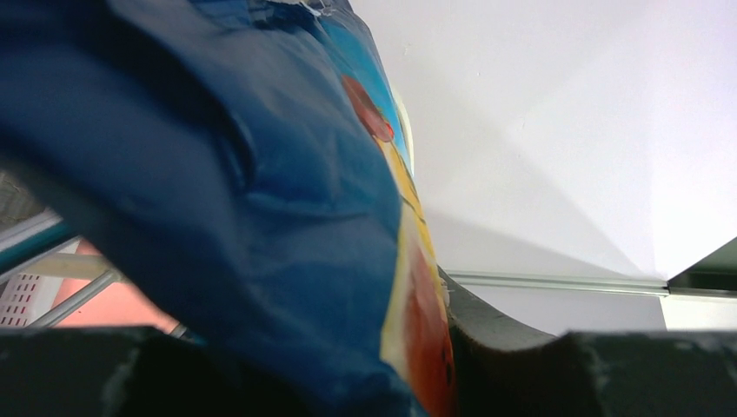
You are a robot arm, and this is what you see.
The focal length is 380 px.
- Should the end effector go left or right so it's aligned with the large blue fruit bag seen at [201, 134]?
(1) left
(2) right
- (1)
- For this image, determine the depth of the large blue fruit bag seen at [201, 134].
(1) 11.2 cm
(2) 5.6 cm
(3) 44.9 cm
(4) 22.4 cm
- (2)
